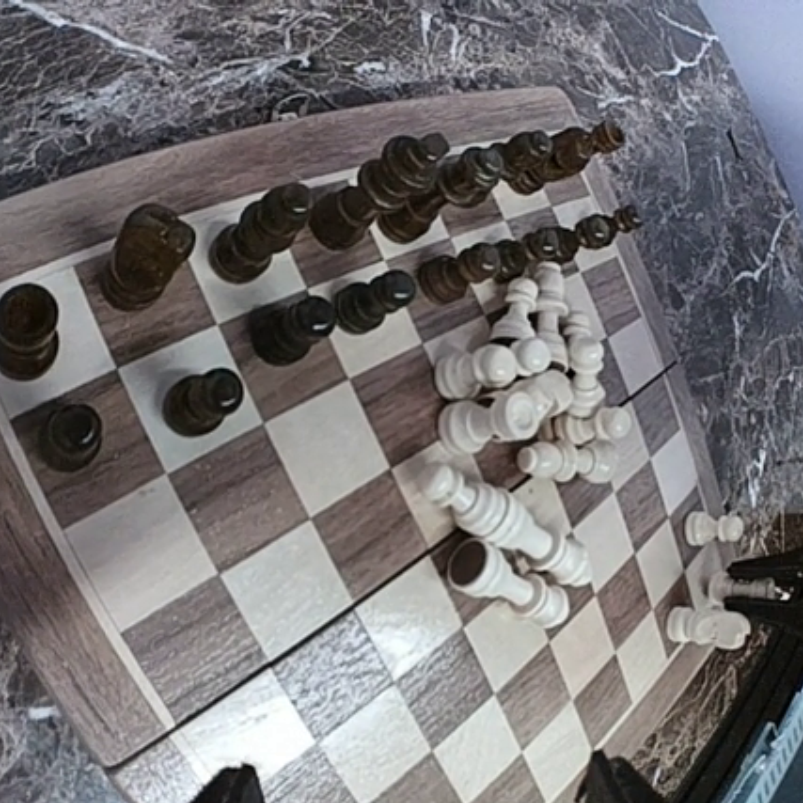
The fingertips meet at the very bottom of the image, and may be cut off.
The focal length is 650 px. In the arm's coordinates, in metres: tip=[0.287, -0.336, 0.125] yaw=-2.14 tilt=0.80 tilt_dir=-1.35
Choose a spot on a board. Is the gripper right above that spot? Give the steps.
Board: pixel (230, 597)
Where the gripper would land: (235, 688)
Error right in the picture ≈ 0.000 m
Error up in the picture ≈ 0.025 m
Picture right, in the arm's axes = (cos(yaw), sin(yaw)) = (cos(-2.14), sin(-2.14)) = (-0.539, -0.842)
Picture up, in the arm's axes = (-sin(yaw), cos(yaw)) = (0.842, -0.539)
Move = error right × picture right + error up × picture up = 0.000 × (-0.539, -0.842) + 0.025 × (0.842, -0.539) = (0.021, -0.013) m
Target = tip + move = (0.287, -0.336) + (0.021, -0.013) = (0.308, -0.349) m
Length of the move = √(0.021² + (-0.013)²) = 0.025 m
Lined up (within 0.02 m)? 0.025 ≥ 0.02, so no
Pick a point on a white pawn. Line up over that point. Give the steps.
White pawn: pixel (557, 461)
Where the gripper would land: (235, 688)
Error right in the picture ≈ 0.111 m
Error up in the picture ≈ 0.065 m
Picture right, in the arm's axes = (cos(yaw), sin(yaw)) = (cos(-2.14), sin(-2.14)) = (-0.539, -0.842)
Picture up, in the arm's axes = (-sin(yaw), cos(yaw)) = (0.842, -0.539)
Move = error right × picture right + error up × picture up = 0.111 × (-0.539, -0.842) + 0.065 × (0.842, -0.539) = (-0.005, -0.128) m
Target = tip + move = (0.287, -0.336) + (-0.005, -0.128) = (0.282, -0.464) m
Length of the move = √((-0.005)² + (-0.128)²) = 0.128 m
Lined up before the move (within 0.02 m)? 0.128 ≥ 0.02, so no
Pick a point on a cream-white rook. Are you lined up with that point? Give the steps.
Cream-white rook: pixel (476, 572)
Where the gripper would land: (235, 688)
Error right in the picture ≈ 0.072 m
Error up in the picture ≈ 0.029 m
Picture right, in the arm's axes = (cos(yaw), sin(yaw)) = (cos(-2.14), sin(-2.14)) = (-0.539, -0.842)
Picture up, in the arm's axes = (-sin(yaw), cos(yaw)) = (0.842, -0.539)
Move = error right × picture right + error up × picture up = 0.072 × (-0.539, -0.842) + 0.029 × (0.842, -0.539) = (-0.014, -0.076) m
Target = tip + move = (0.287, -0.336) + (-0.014, -0.076) = (0.273, -0.412) m
Length of the move = √((-0.014)² + (-0.076)²) = 0.077 m
Lined up (within 0.02 m)? 0.077 ≥ 0.02, so no
